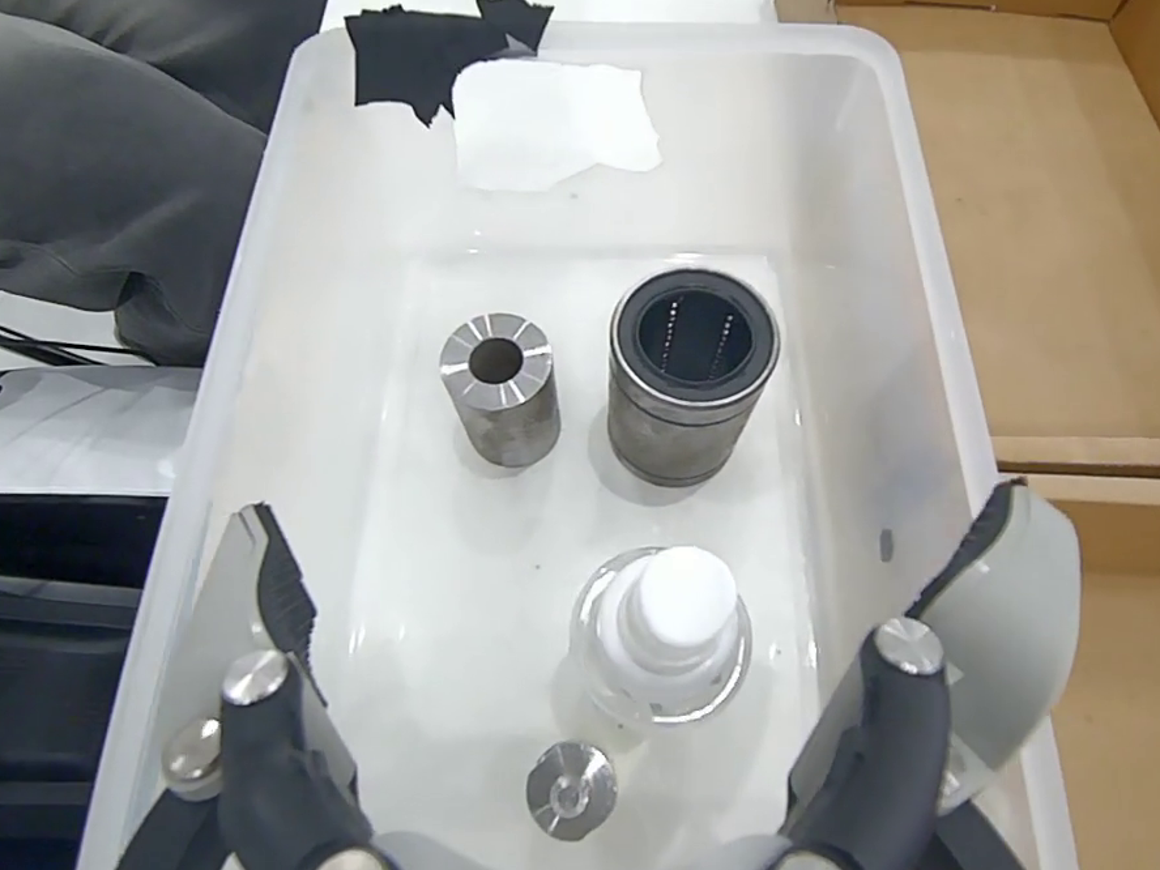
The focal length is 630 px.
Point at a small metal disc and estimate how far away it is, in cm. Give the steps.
Position in the image: (572, 790)
Endpoints: (542, 830), (601, 751)
Span in the image = √((601 − 542)² + (830 − 751)²) = 99 px
True span ≈ 2.5 cm
Depth = focal length × true span ÷ span in the image = 630 × 2.5 ÷ 99 = 15.9 cm
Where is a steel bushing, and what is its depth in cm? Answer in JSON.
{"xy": [500, 388], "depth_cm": 20.8}
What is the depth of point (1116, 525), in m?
0.19
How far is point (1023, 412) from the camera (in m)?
0.26
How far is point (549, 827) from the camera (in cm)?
16.2
